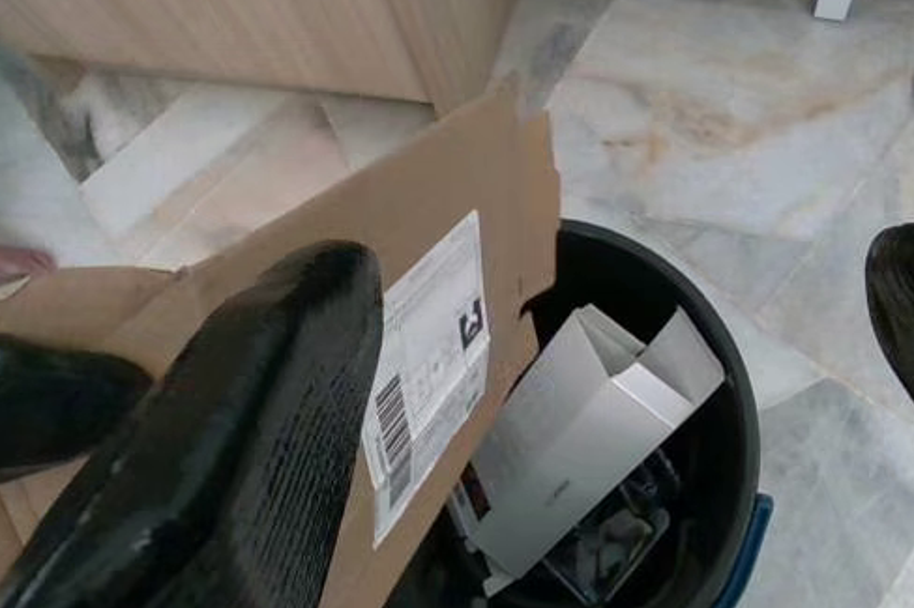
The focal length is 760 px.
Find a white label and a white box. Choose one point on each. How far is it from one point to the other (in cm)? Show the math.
White label: pixel (424, 365), depth ≈ 29.0 cm
White box: pixel (585, 429), depth ≈ 52.6 cm
Offset in the image plane ≈ 11.4 cm
Depth offset = 52.6 - 29.0 = 23.6 cm
Total distance = √(offset in the image plane² + depth offset²) = √(11.4² + 23.6²) = 26.2 cm
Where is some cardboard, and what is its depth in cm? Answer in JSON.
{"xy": [463, 193], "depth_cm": 29.9}
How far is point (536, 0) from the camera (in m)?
0.956
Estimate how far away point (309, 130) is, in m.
0.924
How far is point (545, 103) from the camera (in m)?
0.894
